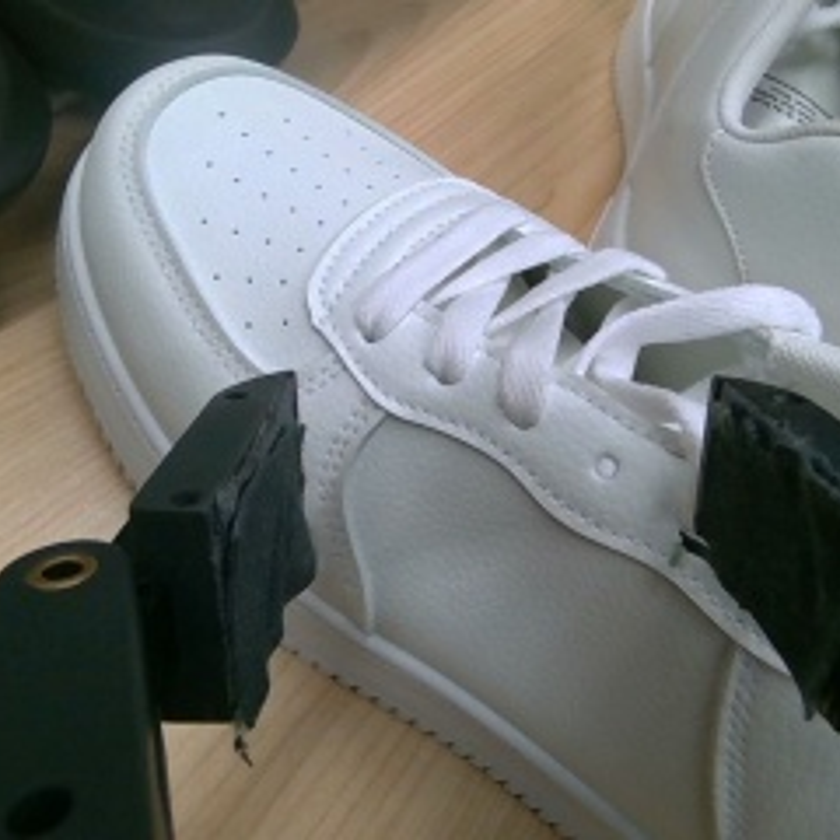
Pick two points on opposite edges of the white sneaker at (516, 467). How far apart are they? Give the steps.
Real size ≈ 10.5 cm
Opposite edges: (410, 715), (610, 252)
Apparent size = √((610 − 410)² + (715 − 252)²) = 504 px
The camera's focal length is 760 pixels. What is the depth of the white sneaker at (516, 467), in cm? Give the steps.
Distance = focal length × real size / apparent size = 760 × 10.5 / 504 = 15.8 cm
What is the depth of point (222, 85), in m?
0.170
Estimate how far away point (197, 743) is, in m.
0.160
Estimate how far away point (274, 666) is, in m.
0.173
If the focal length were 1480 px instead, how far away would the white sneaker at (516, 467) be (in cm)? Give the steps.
Distance = focal length × real size / apparent size = 1480 × 10.5 / 504 = 30.8 cm
